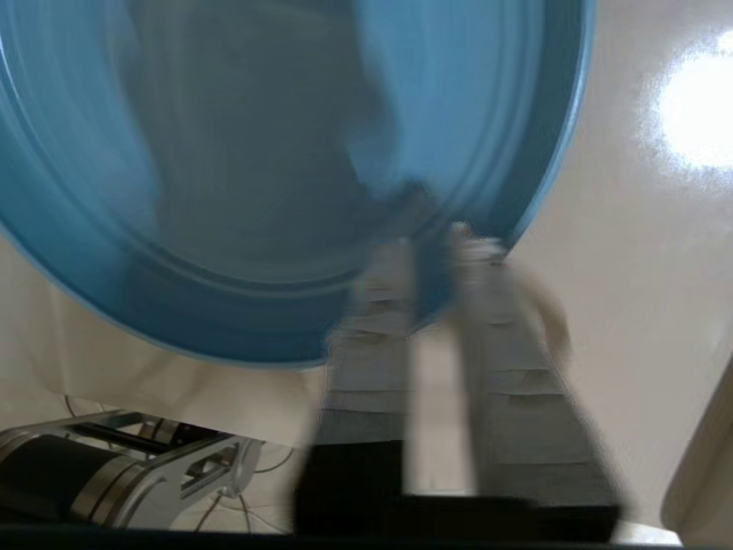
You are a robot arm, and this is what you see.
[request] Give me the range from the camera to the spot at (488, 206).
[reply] ~15 centimeters
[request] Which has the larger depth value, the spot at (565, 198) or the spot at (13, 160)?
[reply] The spot at (13, 160)
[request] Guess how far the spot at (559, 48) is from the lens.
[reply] ~13 centimeters
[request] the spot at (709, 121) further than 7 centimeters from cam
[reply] Yes
